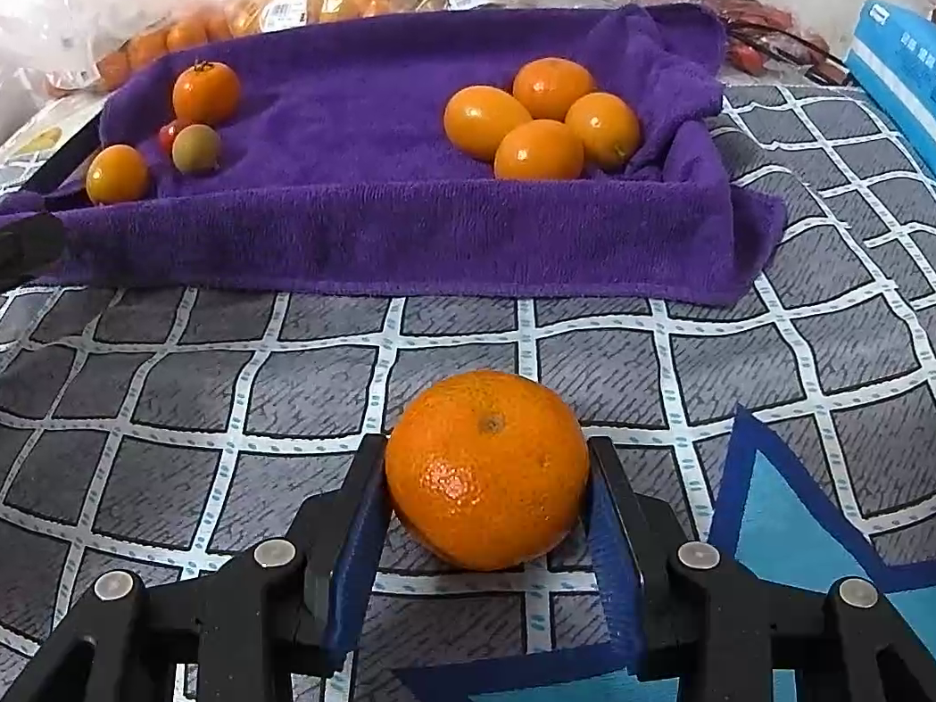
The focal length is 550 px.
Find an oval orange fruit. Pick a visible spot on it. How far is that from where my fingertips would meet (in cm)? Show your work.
Where the fingertips would meet: at (491, 462), depth: about 12.9 cm
Oval orange fruit: at (488, 461), depth: about 9.7 cm
Ahead = object depth - fingertip depth = 9.7 - 12.9 = -3.2 cm
Right of the fingertips: about -0.1 cm
Down from the fingertips: about -0.9 cm
Straight-line distance = sqrt(ahead^2 + right^2 + down^2) = sqrt((-3.2)^2 + (-0.1)^2 + (-0.9)^2) = 3.3 cm
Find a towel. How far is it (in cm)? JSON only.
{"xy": [340, 187], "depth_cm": 16.4}
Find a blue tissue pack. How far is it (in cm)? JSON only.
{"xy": [930, 62], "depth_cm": 19.6}
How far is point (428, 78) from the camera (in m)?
0.298
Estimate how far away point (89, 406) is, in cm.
15.0
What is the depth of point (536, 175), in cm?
19.0
